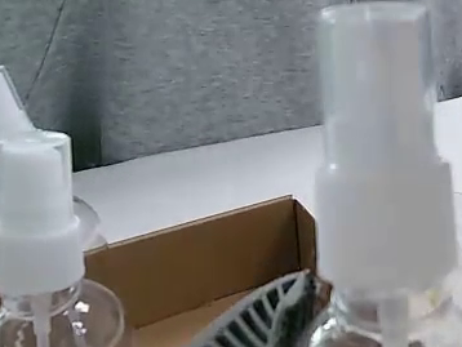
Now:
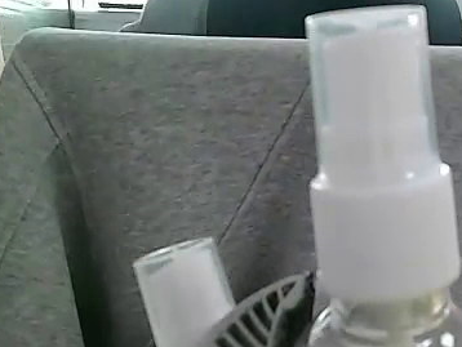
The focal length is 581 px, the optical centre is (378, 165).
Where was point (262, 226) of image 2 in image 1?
[73, 63]
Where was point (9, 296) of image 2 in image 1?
out of view
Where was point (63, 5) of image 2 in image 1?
out of view
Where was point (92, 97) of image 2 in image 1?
out of view
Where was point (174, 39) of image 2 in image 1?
out of view
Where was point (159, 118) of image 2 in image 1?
out of view
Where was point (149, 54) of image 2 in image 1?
out of view
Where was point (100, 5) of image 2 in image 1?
out of view
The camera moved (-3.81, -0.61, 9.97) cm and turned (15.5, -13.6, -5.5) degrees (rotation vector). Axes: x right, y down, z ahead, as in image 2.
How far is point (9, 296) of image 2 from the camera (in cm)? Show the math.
Same point in image 1: out of view, so can't triangulate
Depth by eye ≈ 34.2 cm
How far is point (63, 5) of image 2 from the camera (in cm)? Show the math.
Same point in image 1: out of view, so can't triangulate
Depth by eye ≈ 174.8 cm
